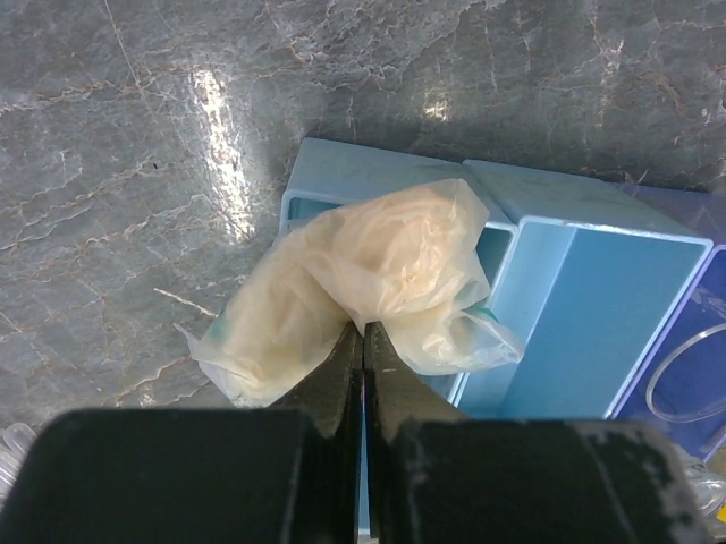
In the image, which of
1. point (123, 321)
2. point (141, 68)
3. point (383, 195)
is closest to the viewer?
point (383, 195)

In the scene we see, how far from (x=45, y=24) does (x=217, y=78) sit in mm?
61

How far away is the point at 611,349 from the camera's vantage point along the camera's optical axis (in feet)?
0.628

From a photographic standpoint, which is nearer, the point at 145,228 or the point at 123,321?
the point at 145,228

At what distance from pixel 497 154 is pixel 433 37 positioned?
0.193 feet

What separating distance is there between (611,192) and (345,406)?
16.7 centimetres

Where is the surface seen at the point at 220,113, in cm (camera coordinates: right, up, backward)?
(-6.2, 6.6, -18.3)

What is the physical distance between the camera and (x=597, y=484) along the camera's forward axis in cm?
3.1

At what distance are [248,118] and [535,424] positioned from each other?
18.1 centimetres

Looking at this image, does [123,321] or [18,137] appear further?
[123,321]

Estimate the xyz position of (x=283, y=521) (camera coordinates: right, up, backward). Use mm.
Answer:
(-6, -17, -31)

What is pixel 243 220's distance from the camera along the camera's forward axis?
208mm

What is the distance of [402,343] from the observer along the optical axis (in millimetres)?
132

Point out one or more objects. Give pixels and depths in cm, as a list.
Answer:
- tray (590,306): 20.8 cm

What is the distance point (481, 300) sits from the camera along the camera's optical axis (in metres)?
0.139

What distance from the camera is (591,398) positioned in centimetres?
20.2

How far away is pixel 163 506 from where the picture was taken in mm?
30

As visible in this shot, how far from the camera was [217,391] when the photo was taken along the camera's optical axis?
0.261 m
